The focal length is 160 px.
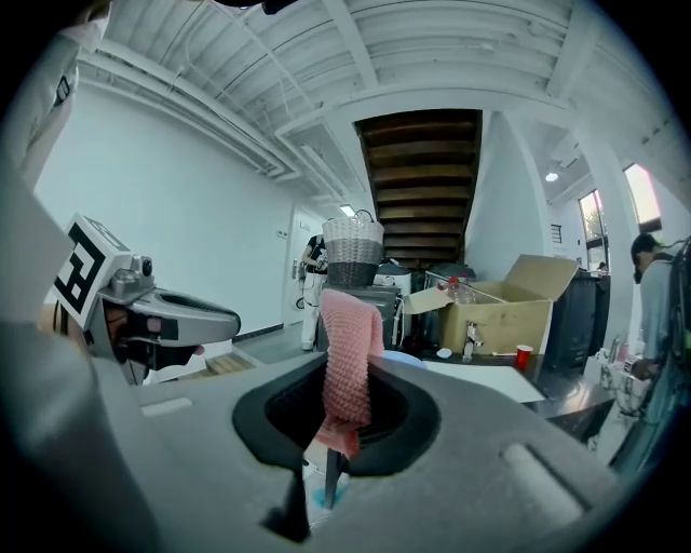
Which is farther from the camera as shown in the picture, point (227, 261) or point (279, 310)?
point (279, 310)

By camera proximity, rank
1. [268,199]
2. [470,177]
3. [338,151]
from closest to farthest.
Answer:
[470,177], [338,151], [268,199]

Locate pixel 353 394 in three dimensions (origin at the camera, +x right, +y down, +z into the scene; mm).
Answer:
(6, 61, 73)

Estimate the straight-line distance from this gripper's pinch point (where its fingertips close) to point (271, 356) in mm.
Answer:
1897

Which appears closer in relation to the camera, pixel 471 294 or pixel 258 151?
pixel 471 294

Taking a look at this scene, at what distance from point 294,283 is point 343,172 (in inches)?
77.67

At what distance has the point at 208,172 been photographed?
4.195 feet

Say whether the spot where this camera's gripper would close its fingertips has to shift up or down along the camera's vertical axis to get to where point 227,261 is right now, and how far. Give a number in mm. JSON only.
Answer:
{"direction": "up", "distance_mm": 200}

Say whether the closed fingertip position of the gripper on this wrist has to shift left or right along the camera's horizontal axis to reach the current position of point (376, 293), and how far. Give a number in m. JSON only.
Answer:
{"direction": "right", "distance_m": 0.211}

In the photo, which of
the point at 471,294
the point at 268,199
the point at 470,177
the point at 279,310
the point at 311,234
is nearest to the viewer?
the point at 471,294

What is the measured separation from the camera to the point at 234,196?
162.4 centimetres

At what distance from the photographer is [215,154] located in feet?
4.222

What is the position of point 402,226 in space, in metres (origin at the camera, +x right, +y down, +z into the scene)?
(0.877, -0.717, 2.291)

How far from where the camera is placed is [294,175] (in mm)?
1984

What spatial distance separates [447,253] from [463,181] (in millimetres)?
1167

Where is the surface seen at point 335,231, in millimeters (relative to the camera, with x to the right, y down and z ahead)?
(-46, -268, 998)

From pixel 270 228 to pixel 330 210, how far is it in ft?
5.506

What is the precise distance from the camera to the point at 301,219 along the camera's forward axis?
275.4 cm

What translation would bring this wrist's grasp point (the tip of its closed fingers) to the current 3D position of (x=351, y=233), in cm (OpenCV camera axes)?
(5.9, -29.7, 85.0)

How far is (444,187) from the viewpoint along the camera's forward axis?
166.1 cm

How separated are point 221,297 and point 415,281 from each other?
8.423 feet

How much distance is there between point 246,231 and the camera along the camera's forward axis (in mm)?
1842

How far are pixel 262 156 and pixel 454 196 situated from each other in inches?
90.55

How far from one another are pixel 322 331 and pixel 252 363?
42.66 inches

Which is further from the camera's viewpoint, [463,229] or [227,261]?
[463,229]

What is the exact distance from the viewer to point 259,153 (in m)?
1.512

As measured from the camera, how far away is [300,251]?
281.0 centimetres
